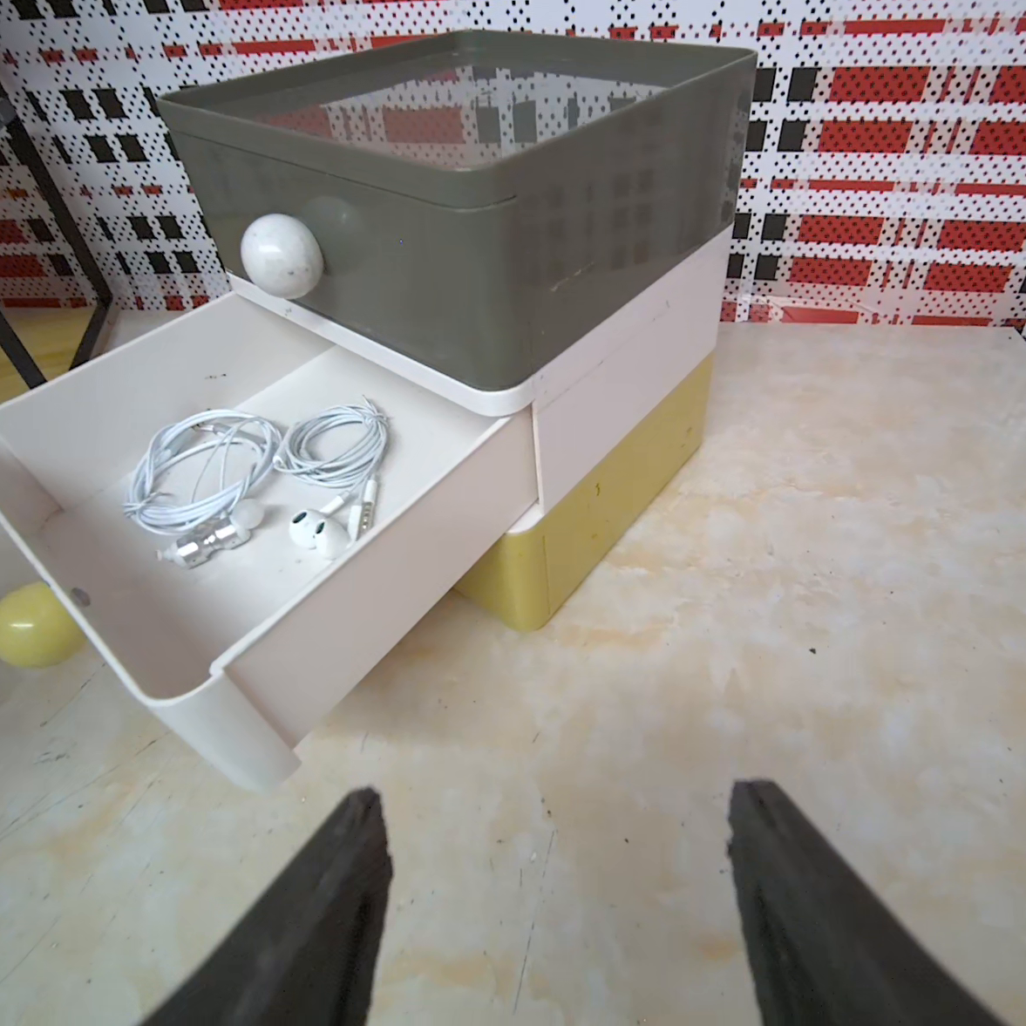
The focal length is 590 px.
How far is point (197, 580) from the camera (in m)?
0.25
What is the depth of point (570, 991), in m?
0.21
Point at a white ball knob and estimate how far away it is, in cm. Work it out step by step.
Position in the image: (279, 242)
Edges: (246, 272), (315, 240)
Size in the image = √((315 - 246)² + (272 - 240)²) = 76 px
Actual size ≈ 2.8 cm
Depth = focal length × actual size / size in the image = 590 × 2.8 / 76 = 21.7 cm
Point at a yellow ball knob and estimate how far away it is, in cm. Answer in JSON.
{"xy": [35, 635], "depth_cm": 20.3}
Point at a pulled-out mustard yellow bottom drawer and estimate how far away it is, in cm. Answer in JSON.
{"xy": [534, 566], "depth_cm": 28.1}
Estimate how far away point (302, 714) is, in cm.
19.2
